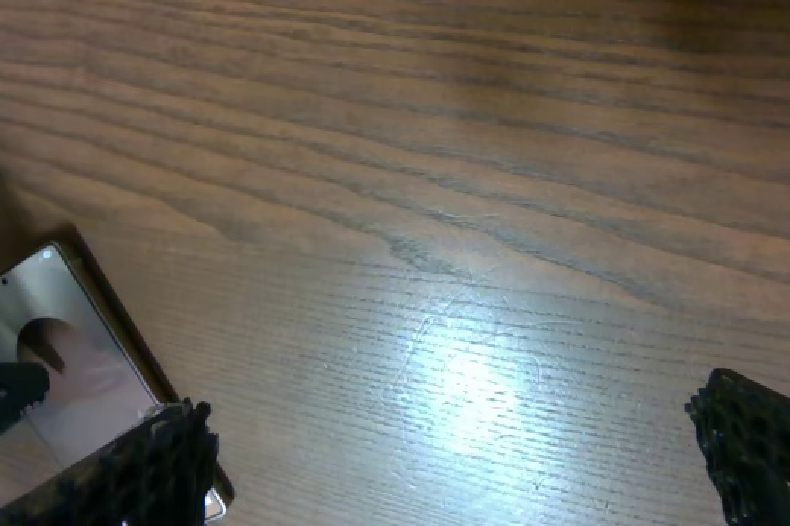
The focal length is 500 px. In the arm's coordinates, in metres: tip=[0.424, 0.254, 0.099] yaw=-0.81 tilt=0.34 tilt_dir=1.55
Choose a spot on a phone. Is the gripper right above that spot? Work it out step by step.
Phone: pixel (38, 315)
Spot straight below the gripper: (501, 289)
Gap right in the picture ≈ -0.231 m
Gap up in the picture ≈ -0.028 m
Picture right, in the arm's axes = (cos(yaw), sin(yaw)) = (cos(-0.81), sin(-0.81)) = (0.689, -0.724)
Picture up, in the arm's axes = (-sin(yaw), cos(yaw)) = (0.724, 0.689)
Move = gap right × picture right + gap up × picture up = -0.231 × (0.689, -0.724) + (-0.028) × (0.724, 0.689) = (-0.179, 0.148) m
New position = tip + move = (0.424, 0.254) + (-0.179, 0.148) = (0.245, 0.402) m
Length of the move = √((-0.179)² + 0.148²) = 0.232 m
Lined up (within 0.02 m)? 0.232 ≥ 0.02, so no
